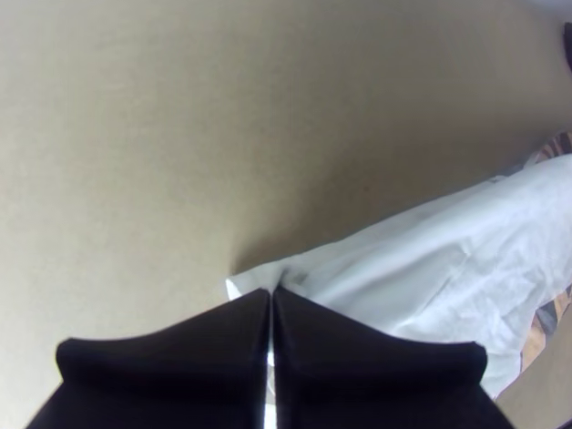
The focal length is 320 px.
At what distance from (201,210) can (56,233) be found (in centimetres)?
7.1

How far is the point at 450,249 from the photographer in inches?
7.23

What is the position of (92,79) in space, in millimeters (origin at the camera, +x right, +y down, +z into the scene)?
(-98, -69, 127)

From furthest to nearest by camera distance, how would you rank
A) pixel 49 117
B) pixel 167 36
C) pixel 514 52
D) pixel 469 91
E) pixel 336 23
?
pixel 514 52 > pixel 469 91 > pixel 336 23 > pixel 167 36 > pixel 49 117

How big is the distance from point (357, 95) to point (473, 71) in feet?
0.446

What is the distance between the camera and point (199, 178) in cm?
13.9

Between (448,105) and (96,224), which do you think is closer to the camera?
(96,224)

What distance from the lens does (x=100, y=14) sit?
0.131 meters

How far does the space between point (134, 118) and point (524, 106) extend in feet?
1.104

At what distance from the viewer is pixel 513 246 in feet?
0.642

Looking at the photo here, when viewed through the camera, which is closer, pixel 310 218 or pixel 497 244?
pixel 310 218

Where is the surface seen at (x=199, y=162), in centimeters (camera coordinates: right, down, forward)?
(-3.9, -2.4, 13.9)

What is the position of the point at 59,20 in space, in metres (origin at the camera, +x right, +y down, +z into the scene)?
(-0.132, -0.116, 0.123)

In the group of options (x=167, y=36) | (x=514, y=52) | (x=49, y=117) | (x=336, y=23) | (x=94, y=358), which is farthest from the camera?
(x=514, y=52)

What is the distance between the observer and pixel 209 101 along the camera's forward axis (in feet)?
0.472

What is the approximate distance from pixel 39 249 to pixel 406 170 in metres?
0.198

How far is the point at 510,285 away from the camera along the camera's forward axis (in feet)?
0.624

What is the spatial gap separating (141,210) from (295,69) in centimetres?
10.9

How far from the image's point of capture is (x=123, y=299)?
4.82 inches

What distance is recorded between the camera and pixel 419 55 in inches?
7.56

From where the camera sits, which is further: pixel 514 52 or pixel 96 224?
pixel 514 52

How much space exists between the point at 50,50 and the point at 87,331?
15.1 centimetres

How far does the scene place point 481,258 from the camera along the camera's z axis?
7.50 inches
